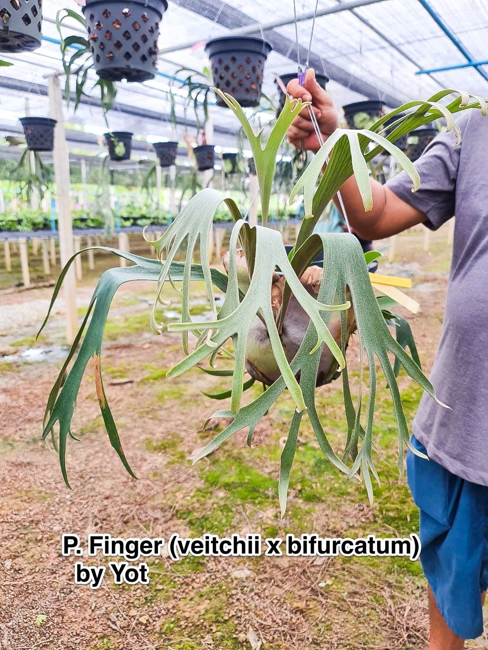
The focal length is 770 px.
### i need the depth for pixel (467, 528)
1.40 metres

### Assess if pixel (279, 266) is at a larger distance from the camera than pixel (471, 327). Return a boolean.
false

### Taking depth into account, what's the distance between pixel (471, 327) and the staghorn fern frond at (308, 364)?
0.38 metres

